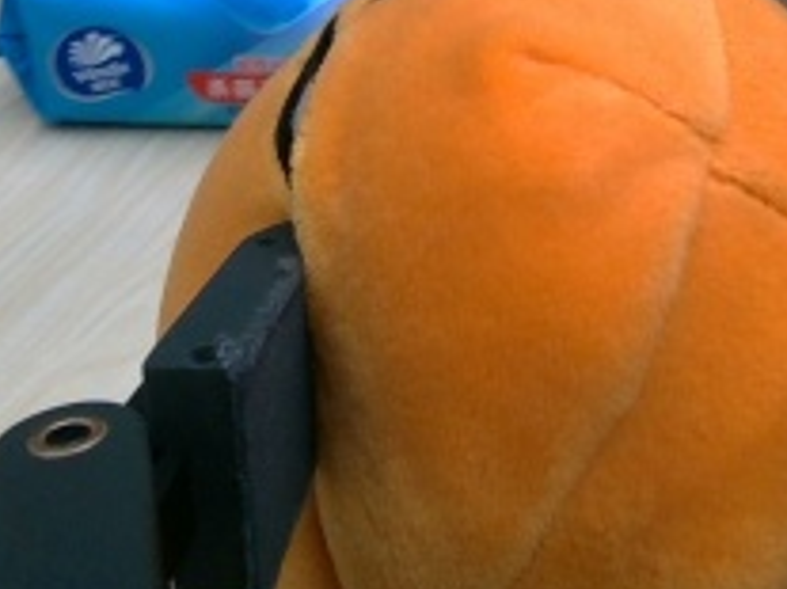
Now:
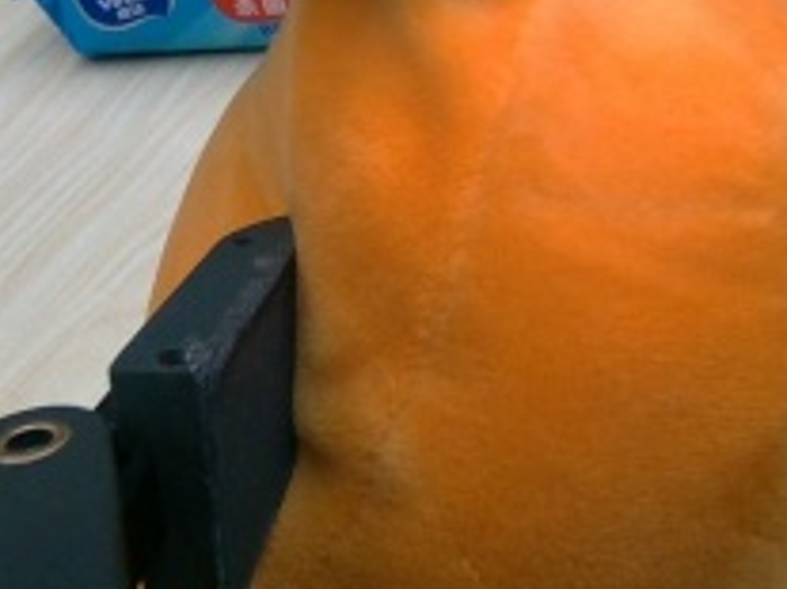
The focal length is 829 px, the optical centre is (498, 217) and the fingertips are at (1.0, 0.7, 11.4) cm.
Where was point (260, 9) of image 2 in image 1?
[231, 92]
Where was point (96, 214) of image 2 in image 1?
[71, 270]
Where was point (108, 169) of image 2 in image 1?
[79, 228]
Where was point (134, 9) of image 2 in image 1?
[110, 83]
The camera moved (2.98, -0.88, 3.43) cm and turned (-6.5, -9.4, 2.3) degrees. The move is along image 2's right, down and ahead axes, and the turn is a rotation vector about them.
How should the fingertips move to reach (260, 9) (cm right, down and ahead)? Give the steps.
Match in image 1: (231, 92)
Lens distortion: small
Corrected for the turn = (231, 92) rotated by (6.5, 9.4, -2.3) degrees = (364, 8)
Disparity in x = 364 − 260 = 104 px
Pixels from centre = 364 − 498 = -134 px
Depth = (focal length × move right − pixels from centre × move ahead) / disparity = (829 × 2.98 − (-134) × 3.43) / 104 = (2470.42 − (-459.62)) / 104 = 2930.04 / 104 = 28.2 cm
Right of the camera = (x − centre x) × depth / focal length = (260 − 498) × 28.2 / 829 = -8.1 cm
Down from the camera = (y − centre y) × depth / focal length = (9 − 217) × 28.2 / 829 = -7.1 cm
Offset = (right, down, depth) − fingertips = (-8.1, -7.1, 28.2) − (1.0, 0.7, 11.4) = (-9.1, -7.8, 16.8) cm
Would the fingertips close on that exact spot? no
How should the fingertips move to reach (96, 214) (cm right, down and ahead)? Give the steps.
Match in image 1: (71, 270)
Lens distortion: small
Corrected for the turn = (71, 270) rotated by (6.5, 9.4, -2.3) degrees = (232, 189)
Disparity in x = 232 − 96 = 136 px
Pixels from centre = 232 − 498 = -266 px
Depth = (focal length × move right − pixels from centre × move ahead) / disparity = (829 × 2.98 − (-266) × 3.43) / 136 = (2470.42 − (-912.38)) / 136 = 3382.8 / 136 = 24.9 cm
Right of the camera = (x − centre x) × depth / focal length = (96 − 498) × 24.9 / 829 = -12.1 cm
Down from the camera = (y − centre y) × depth / focal length = (214 − 217) × 24.9 / 829 = -0.1 cm
Offset = (right, down, depth) − fingertips = (-12.1, -0.1, 24.9) − (1.0, 0.7, 11.4) = (-13.1, -0.8, 13.5) cm
Would the fingertips close on that exact spot? no
